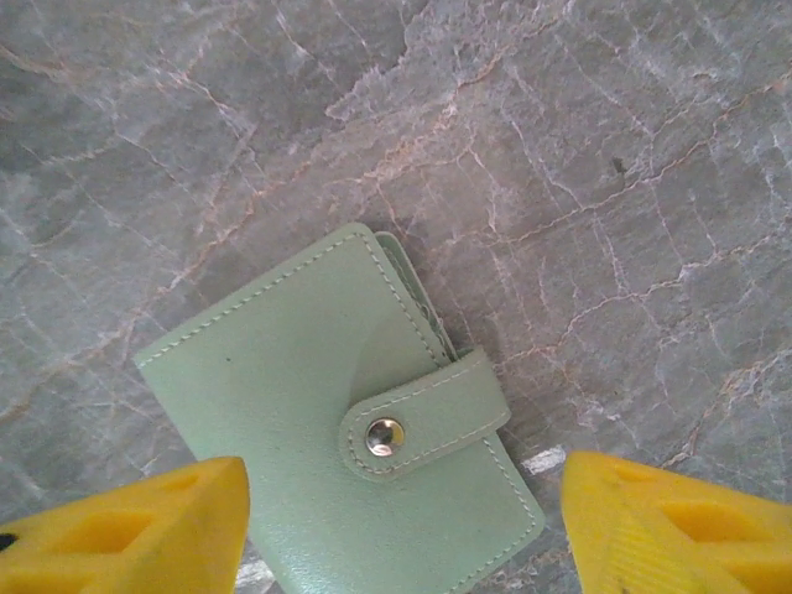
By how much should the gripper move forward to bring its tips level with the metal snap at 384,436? Approx. 2.8 centimeters
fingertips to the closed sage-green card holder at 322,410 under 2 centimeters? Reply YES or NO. NO
